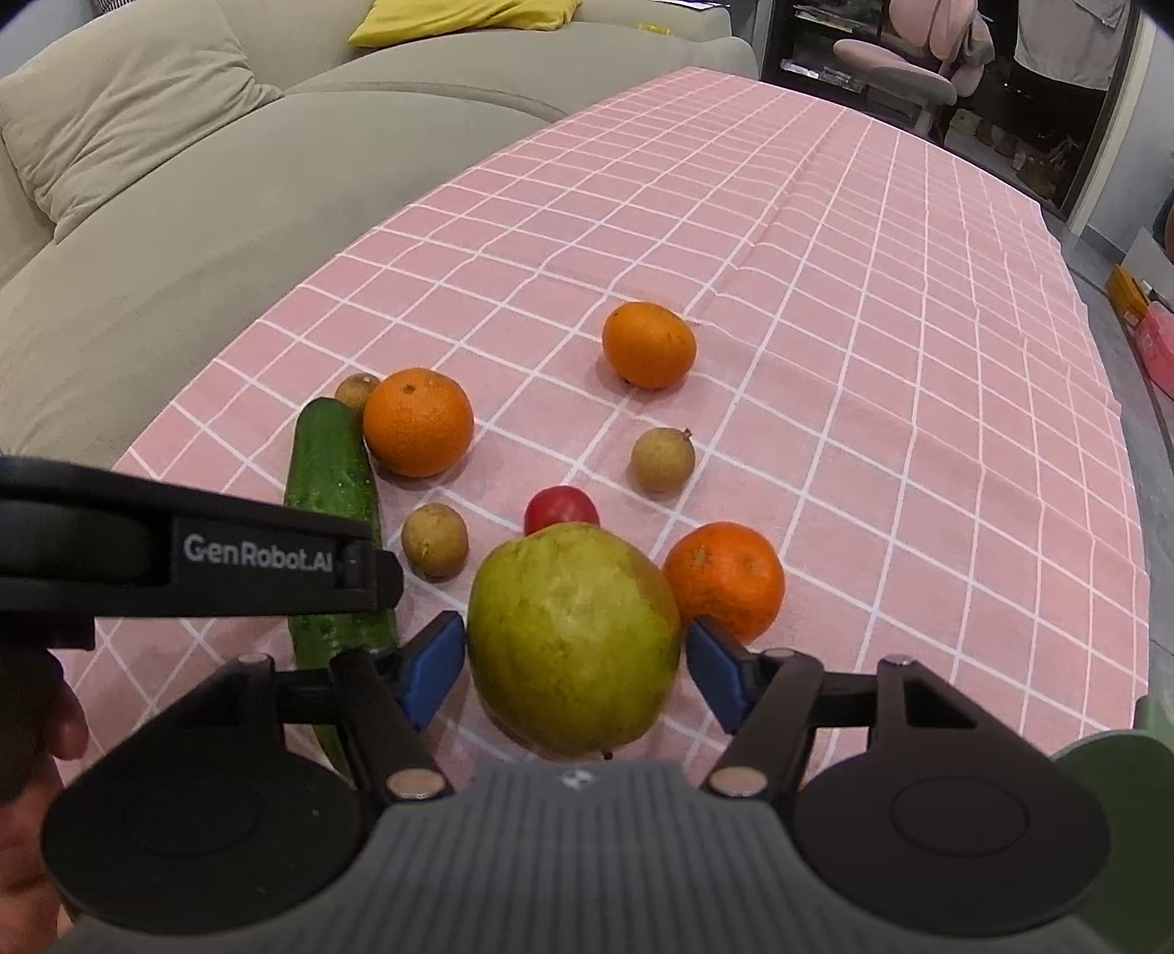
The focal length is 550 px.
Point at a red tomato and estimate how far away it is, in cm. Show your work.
Location: (556, 505)
Opposite edges: (524, 513), (592, 503)
Span in pixels = √((592 - 524)² + (513 - 503)²) = 69 px
True span ≈ 2.5 cm
Distance = focal length · true span / span in pixels = 550 · 2.5 / 69 = 19.9 cm
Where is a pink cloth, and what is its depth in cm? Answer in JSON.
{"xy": [894, 398], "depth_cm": 26.7}
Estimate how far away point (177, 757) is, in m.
0.051
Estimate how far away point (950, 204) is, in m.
0.451
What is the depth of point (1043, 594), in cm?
20.1
